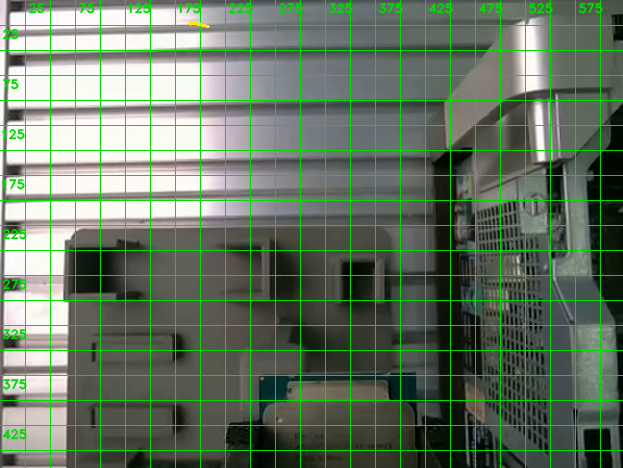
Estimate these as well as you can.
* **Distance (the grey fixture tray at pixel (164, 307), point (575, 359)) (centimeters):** 25.9
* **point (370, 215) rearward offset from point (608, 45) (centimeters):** 17.1
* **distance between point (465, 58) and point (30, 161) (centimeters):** 31.6
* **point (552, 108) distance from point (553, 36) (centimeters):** 2.7
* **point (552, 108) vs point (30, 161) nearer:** point (552, 108)
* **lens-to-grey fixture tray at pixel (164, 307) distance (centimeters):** 37.0
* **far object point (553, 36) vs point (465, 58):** point (465, 58)
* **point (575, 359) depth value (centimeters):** 20.4
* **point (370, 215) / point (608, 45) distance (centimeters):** 19.6
